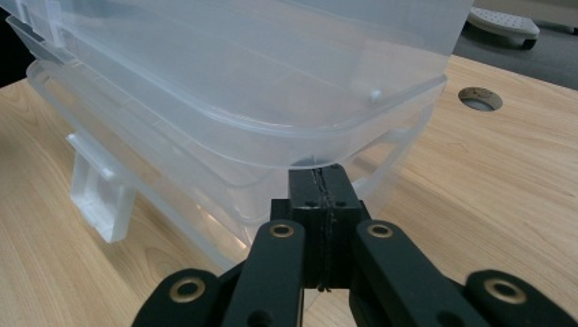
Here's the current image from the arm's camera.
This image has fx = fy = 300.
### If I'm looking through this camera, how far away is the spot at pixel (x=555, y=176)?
Around 28.3 cm

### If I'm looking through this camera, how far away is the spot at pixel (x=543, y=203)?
Around 26.4 cm

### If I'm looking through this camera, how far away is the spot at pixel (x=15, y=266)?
Around 25.1 cm

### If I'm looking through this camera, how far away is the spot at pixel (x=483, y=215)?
Around 25.9 cm

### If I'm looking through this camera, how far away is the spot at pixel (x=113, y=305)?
Around 22.6 cm

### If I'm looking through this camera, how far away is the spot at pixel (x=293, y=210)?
Around 8.1 cm

